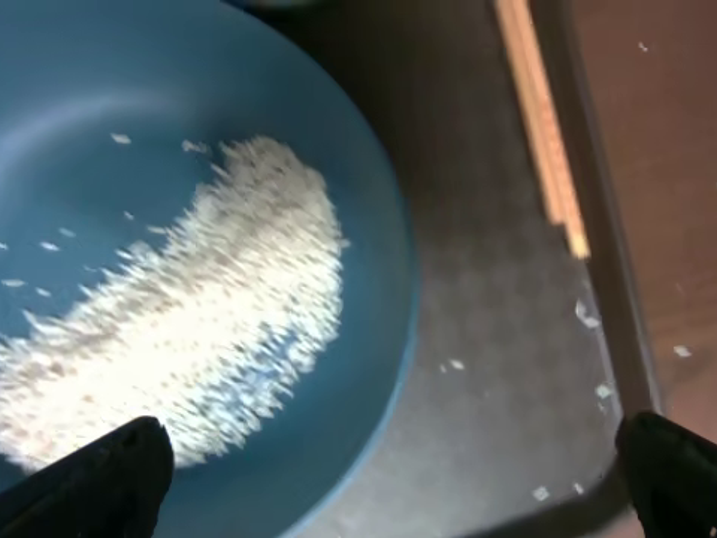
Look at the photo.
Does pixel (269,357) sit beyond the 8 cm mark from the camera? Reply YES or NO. YES
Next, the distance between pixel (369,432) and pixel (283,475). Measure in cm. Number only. 4.3
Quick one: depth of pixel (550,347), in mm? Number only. 221
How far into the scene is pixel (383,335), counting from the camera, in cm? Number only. 18.2
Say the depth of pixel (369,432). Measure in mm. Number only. 169
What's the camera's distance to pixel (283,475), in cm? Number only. 18.7
